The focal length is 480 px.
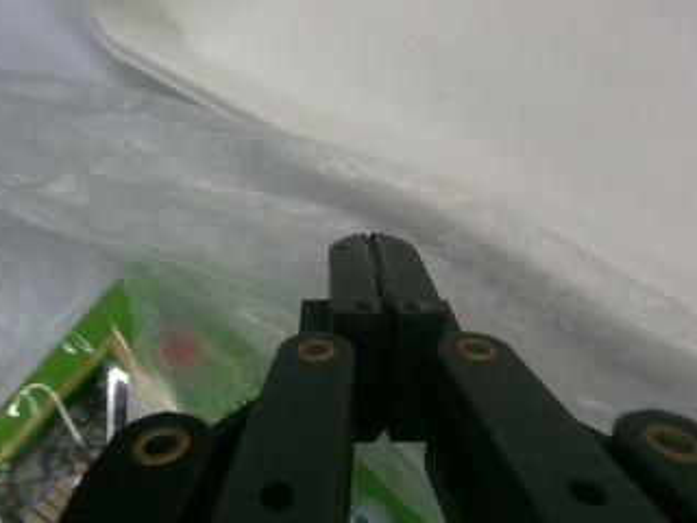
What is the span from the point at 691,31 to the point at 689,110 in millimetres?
28

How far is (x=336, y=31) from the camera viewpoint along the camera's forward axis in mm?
171

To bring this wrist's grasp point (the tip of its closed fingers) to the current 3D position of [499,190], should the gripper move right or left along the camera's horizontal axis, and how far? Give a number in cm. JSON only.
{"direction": "right", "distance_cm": 3.7}

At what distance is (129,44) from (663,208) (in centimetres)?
17.2

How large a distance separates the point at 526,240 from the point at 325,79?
0.301 feet

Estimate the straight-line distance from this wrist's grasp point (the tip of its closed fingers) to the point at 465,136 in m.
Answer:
0.06

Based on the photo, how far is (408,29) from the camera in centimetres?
16.5

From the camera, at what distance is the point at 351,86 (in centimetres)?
16.2

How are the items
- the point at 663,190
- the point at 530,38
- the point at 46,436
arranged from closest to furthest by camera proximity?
the point at 46,436 < the point at 663,190 < the point at 530,38

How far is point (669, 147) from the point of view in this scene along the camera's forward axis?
5.30 inches

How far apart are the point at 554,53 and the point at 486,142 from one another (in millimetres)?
39

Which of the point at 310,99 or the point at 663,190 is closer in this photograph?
the point at 663,190

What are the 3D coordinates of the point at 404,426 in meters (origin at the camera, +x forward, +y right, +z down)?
(0.080, 0.009, 0.028)

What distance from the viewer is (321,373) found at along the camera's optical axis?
6.6 cm

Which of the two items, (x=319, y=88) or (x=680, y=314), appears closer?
(x=680, y=314)

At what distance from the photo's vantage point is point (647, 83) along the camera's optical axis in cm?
14.2

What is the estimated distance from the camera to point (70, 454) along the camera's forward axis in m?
0.10

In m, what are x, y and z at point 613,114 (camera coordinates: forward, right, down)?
(0.141, 0.078, -0.044)

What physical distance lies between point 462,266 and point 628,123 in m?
0.07

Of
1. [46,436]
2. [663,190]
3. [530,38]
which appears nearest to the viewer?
[46,436]

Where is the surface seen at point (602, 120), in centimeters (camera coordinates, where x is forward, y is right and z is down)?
(14.1, 7.5, -4.2)

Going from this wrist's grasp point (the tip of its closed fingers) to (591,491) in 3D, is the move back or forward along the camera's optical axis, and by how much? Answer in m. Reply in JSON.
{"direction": "back", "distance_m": 0.065}

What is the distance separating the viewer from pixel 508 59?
0.504 feet

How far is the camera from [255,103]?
0.17m

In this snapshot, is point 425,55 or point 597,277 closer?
point 597,277

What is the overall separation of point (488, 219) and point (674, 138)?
6.1 centimetres

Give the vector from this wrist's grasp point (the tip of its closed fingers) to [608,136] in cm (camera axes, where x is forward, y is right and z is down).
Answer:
(2.6, 6.9, -4.3)
